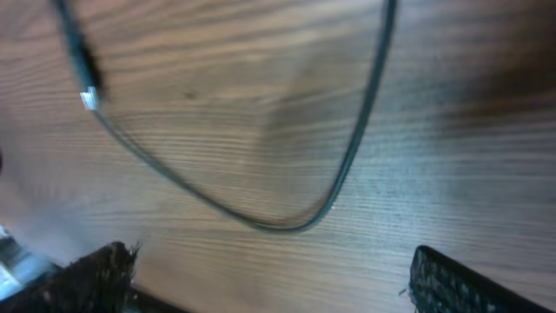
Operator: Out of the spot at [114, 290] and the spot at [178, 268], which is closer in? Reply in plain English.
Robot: Between the spot at [114, 290] and the spot at [178, 268], the lens is nearest to the spot at [114, 290].
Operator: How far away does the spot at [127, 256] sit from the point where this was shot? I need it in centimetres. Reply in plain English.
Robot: In this image, the depth of the spot at [127, 256] is roughly 8.8cm.
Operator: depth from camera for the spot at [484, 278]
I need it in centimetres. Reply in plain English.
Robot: The distance from the camera to the spot at [484, 278] is 6.9cm.
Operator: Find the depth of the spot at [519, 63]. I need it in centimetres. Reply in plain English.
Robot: Seen from the camera, the spot at [519, 63] lies at a depth of 8.9cm.
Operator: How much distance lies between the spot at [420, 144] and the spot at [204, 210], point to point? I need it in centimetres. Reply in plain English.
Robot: The vector from the spot at [420, 144] to the spot at [204, 210] has a length of 16.8cm.
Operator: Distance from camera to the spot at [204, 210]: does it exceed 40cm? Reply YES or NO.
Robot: NO
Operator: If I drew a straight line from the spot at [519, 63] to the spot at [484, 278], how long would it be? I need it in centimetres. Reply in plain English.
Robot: The estimated distance from the spot at [484, 278] to the spot at [519, 63] is 6.8cm.
